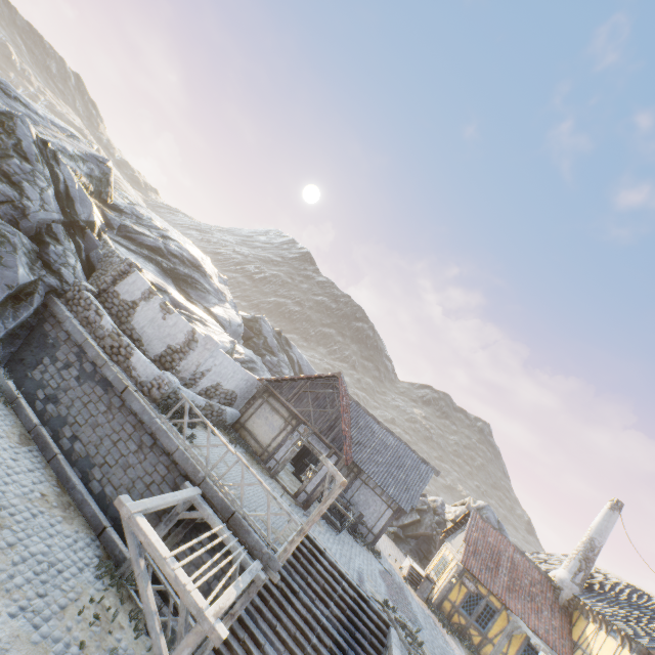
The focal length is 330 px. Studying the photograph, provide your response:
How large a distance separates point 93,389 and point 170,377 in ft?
9.39

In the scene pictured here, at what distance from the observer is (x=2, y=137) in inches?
523

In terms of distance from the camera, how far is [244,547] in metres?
9.37

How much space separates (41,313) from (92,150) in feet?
47.2

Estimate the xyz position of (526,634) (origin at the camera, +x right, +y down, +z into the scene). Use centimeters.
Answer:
(1057, 1628, 1739)

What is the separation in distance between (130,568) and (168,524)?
1.47 m

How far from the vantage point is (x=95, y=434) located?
11531mm

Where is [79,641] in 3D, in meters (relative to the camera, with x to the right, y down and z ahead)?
(-5.62, 7.10, 7.41)

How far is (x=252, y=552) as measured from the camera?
9.80 meters

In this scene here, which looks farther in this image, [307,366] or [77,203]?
[307,366]

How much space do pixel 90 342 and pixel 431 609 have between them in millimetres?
21746

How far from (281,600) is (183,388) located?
8.30m

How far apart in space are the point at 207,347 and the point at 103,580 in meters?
7.78

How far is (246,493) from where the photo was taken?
1205 cm

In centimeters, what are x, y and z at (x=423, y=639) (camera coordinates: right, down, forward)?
(392, 1277, 1342)

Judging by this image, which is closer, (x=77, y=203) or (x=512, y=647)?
(x=77, y=203)

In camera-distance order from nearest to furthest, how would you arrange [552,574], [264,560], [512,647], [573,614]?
[264,560]
[512,647]
[573,614]
[552,574]

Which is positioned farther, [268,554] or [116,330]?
[116,330]

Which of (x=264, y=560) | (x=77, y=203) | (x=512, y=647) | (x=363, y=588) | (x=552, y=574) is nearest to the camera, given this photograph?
(x=264, y=560)

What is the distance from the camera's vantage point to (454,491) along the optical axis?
79.6 m

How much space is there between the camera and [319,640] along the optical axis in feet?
35.3

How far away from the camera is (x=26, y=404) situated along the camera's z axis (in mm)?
11906

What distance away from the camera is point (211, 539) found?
398 inches
